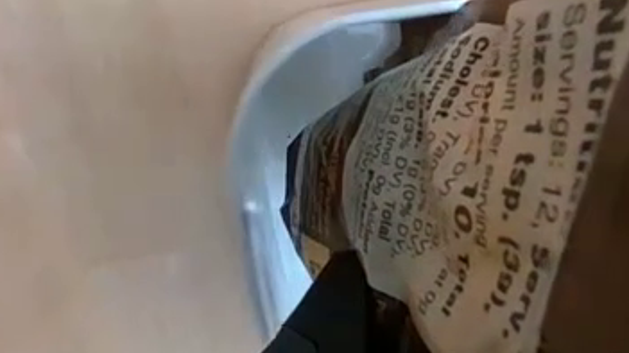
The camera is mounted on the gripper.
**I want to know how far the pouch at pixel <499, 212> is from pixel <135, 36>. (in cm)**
12.5

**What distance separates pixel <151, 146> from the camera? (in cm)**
17.0

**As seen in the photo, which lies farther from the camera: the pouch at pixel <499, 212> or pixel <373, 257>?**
pixel <373, 257>

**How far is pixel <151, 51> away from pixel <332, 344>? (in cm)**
11.7

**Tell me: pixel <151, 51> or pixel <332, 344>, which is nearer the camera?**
pixel <332, 344>

